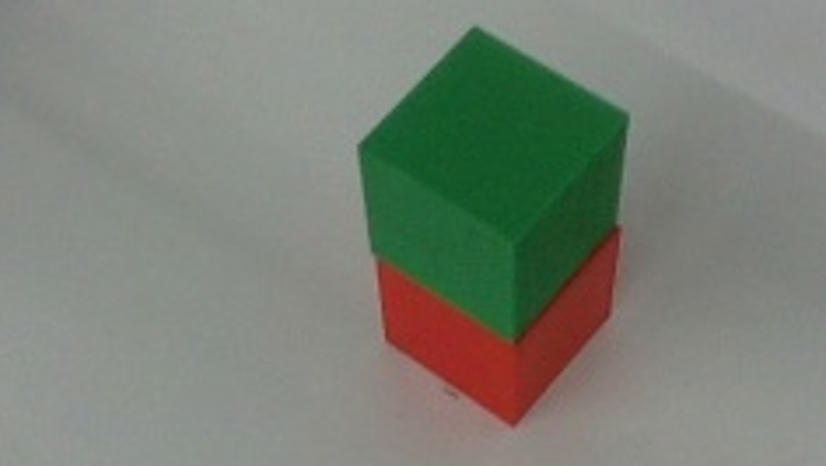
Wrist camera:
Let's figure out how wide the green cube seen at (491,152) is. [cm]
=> Looks like 6.6 cm.
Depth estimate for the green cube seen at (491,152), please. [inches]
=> Approximately 15.7 in.
